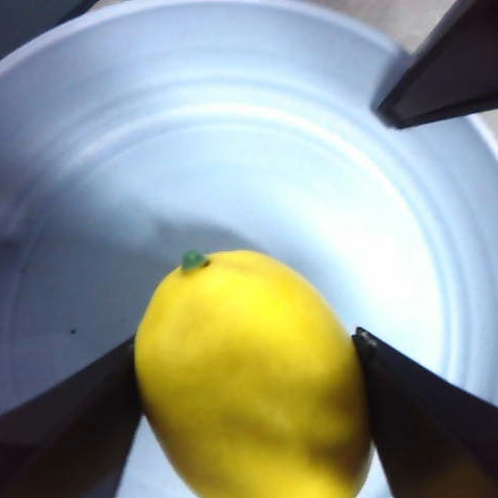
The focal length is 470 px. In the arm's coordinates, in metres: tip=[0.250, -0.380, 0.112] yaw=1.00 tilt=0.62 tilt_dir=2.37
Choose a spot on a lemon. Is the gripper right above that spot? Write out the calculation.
Lemon: pixel (249, 374)
Going straight down, the gripper lands at: (252, 344)
Error right in the image ≈ -0.004 m
Error up in the image ≈ -0.007 m
Image right, in the arm's axes = (cos(yaw), sin(yaw)) = (cos(1.00), sin(1.00)) = (0.540, 0.841)
Image up, in the arm's axes = (-sin(yaw), cos(yaw)) = (-0.841, 0.540)
Move = error right × image right + error up × image up = -0.004 × (0.540, 0.841) + (-0.007) × (-0.841, 0.540) = (0.004, -0.007) m
Goal = tip + move = (0.250, -0.380) + (0.004, -0.007) = (0.254, -0.387) m
Length of the move = √(0.004² + (-0.007)²) = 0.008 m
Lined up (within 0.02 m)? 0.008 < 0.02, so yes
